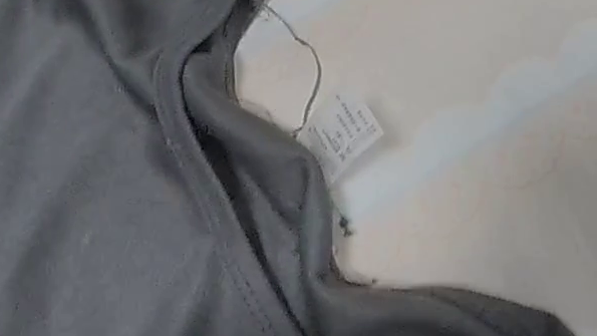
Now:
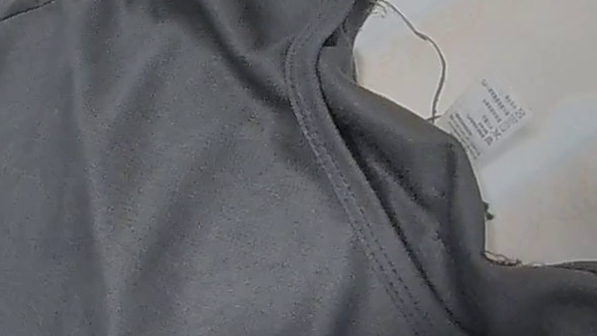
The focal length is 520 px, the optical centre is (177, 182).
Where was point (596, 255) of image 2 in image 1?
[456, 279]
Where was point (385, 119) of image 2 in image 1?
[243, 131]
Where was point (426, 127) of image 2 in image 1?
[285, 140]
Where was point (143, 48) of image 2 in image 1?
[43, 49]
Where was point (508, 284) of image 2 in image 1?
[347, 308]
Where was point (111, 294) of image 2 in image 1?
out of view
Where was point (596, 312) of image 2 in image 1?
out of view
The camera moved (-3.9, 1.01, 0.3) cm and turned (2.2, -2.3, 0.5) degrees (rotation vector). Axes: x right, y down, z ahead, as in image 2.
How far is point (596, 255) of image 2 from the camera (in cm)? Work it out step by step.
In image 1: (456, 279)
Lens distortion: too large to triangulate
Estimated depth ≈ 12.9 cm
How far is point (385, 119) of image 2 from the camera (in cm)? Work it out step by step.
In image 1: (243, 131)
Lens distortion: too large to triangulate
Estimated depth ≈ 16.1 cm
